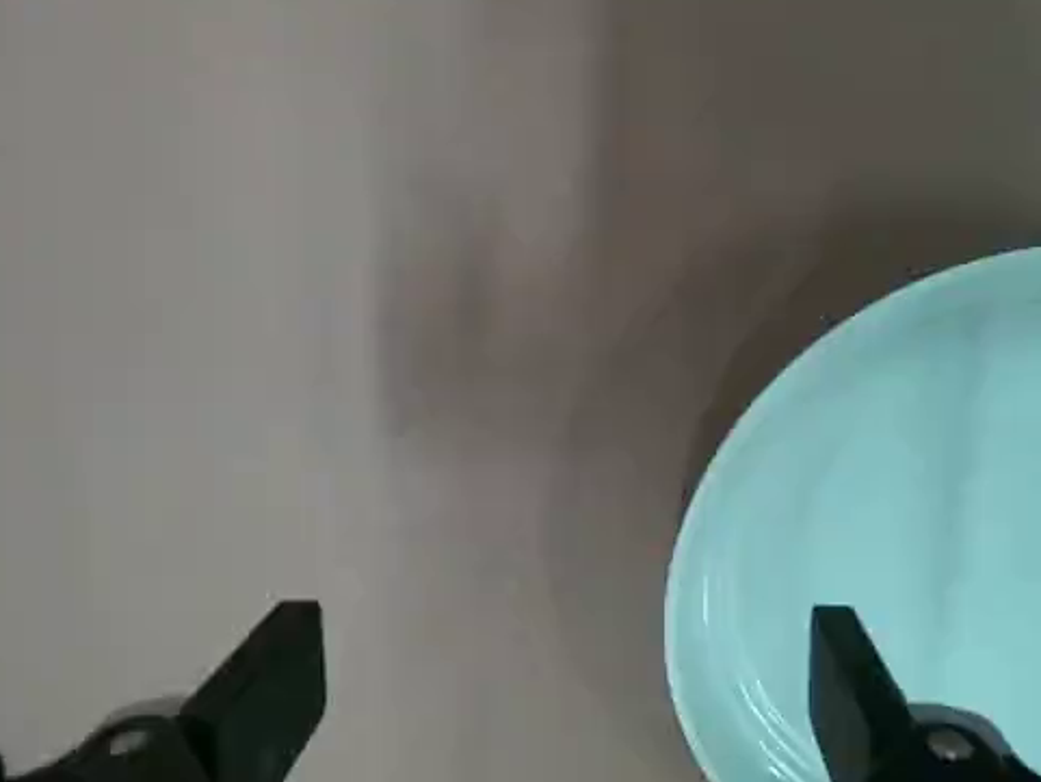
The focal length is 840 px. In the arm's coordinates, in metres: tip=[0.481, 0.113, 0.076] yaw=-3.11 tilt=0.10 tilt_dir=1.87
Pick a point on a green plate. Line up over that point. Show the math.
Green plate: pixel (1013, 507)
Spot straight below the gripper: (584, 465)
Error right in the image: about 0.121 m
Error up in the image: about -0.013 m
Image right, in the arm's axes = (cos(yaw), sin(yaw)) = (cos(-3.11), sin(-3.11)) = (-1.000, -0.032)
Image up, in the arm's axes = (-sin(yaw), cos(yaw)) = (0.032, -1.000)
Move = error right * image right + error up * image up = 0.121 * (-1.000, -0.032) + (-0.013) * (0.032, -1.000) = (-0.121, 0.009) m
Target = tip + move = (0.481, 0.113) + (-0.121, 0.009) = (0.360, 0.122) m
Length of the move = sqrt((-0.121)^2 + 0.009^2) = 0.121 m
Lined up before moving (within 0.02 m)? 0.121 >= 0.02, so no
